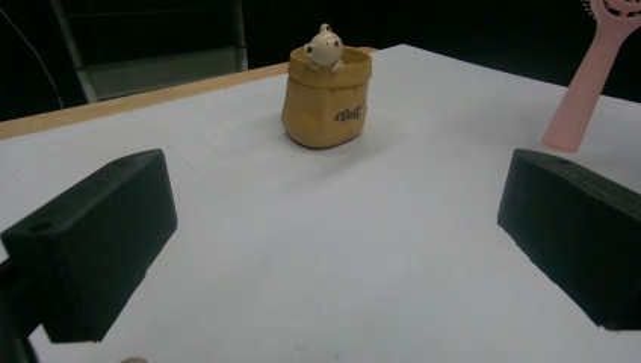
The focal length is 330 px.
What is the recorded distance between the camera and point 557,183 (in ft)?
0.24

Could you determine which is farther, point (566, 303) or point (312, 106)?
point (312, 106)

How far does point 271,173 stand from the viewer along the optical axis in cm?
27.8

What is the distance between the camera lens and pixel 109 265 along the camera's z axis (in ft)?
0.21

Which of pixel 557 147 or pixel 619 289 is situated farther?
pixel 557 147

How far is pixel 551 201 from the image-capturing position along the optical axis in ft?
0.24

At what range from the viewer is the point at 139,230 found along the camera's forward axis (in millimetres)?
73

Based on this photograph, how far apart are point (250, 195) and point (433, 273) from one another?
141mm

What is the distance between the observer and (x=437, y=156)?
1.037 ft

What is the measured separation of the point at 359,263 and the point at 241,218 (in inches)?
3.45

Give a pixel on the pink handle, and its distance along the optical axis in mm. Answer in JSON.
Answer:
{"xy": [584, 91], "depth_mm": 274}

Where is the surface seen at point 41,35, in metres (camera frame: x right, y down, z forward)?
(-1.082, -0.567, 1.261)

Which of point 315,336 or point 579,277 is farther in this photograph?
point 315,336

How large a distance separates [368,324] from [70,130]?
1.101ft

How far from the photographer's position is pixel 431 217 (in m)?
0.24

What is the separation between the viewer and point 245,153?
0.990 feet

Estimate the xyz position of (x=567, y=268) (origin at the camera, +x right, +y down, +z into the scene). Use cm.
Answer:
(5.4, 1.9, 7.1)

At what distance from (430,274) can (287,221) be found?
0.10 meters
